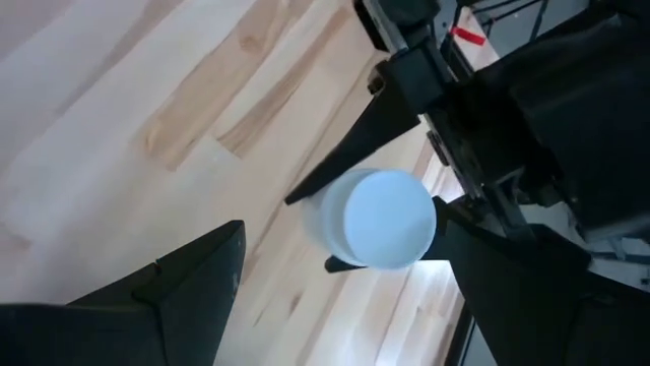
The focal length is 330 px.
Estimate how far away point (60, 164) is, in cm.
23.7
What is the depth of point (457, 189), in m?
0.513
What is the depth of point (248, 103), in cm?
32.3
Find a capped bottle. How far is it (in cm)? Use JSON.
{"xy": [381, 218], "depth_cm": 11.5}
